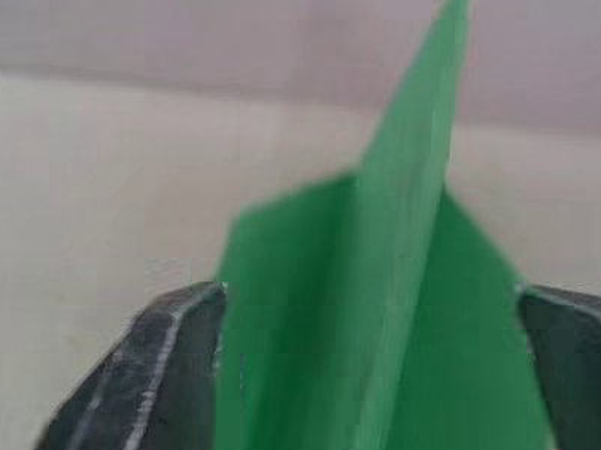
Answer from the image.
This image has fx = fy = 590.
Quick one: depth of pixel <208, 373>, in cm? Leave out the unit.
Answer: 8.0
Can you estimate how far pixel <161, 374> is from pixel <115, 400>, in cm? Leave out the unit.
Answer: 0.5
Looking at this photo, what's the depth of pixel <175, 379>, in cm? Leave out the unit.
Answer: 6.8
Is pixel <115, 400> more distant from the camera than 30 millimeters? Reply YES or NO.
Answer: YES
